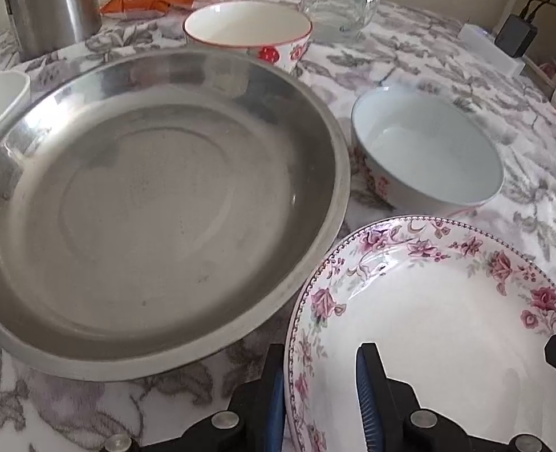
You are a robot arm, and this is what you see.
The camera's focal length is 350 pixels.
Is point 108,15 in excess of 0.6 meters from the lens? Yes or no?
no
Is point 23,231 in excess of 0.4 meters from the lens? Yes or no?
no
Is point 376,57 in excess of 0.2 meters from the lens? Yes or no?
yes
Is point 133,146 in excess of 0.37 meters from the lens? Yes or no?
no
Is point 44,129 in excess of 0.4 meters from the lens? Yes or no?
no
Is point 279,411 in excess of 0.13 meters from the lens? Yes or no?
no
